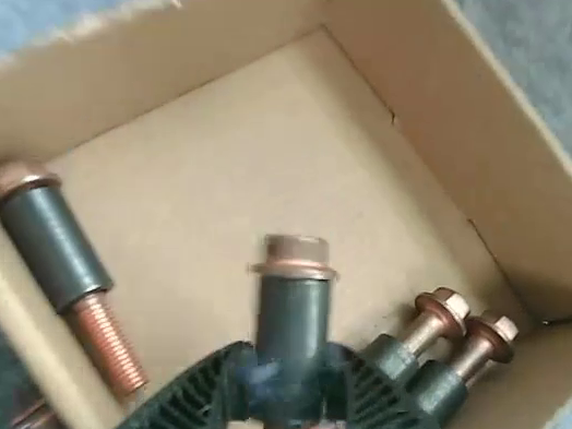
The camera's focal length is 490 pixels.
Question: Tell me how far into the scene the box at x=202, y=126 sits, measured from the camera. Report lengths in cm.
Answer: 18.1 centimetres, roughly.

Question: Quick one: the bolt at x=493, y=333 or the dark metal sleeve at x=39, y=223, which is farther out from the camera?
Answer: It would be the bolt.

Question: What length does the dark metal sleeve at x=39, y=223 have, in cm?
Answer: Best guess, 3.3 centimetres.

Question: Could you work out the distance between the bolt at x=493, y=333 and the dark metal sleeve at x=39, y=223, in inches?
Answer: approx 5.9 inches

